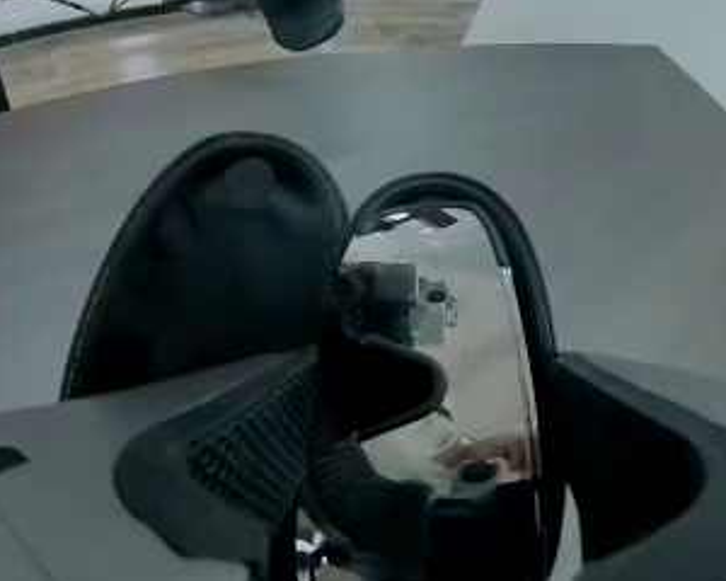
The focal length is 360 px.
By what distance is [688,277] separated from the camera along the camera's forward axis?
20.2cm

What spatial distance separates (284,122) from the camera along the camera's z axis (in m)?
0.189

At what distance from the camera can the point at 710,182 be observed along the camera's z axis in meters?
0.253

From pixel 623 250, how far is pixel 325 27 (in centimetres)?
21.7

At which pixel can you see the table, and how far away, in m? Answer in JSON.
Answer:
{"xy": [686, 170], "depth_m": 0.251}

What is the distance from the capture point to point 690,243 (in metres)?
0.215

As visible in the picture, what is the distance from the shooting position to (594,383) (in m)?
0.068

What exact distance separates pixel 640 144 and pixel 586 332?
8.28 inches

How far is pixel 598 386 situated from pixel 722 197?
35.9cm

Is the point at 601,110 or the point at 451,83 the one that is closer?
the point at 451,83

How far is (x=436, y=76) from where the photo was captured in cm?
23.0

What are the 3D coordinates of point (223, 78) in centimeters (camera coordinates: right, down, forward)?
(-8.9, -12.1, 19.2)

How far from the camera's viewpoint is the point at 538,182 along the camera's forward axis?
209 millimetres

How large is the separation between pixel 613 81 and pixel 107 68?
5.154 ft

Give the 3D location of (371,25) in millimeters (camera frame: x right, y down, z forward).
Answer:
(2, -1236, 1434)

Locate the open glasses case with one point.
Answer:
[214, 255]

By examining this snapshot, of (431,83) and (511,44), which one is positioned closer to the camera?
(431,83)

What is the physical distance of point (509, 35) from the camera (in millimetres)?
629

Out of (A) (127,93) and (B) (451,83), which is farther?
(B) (451,83)
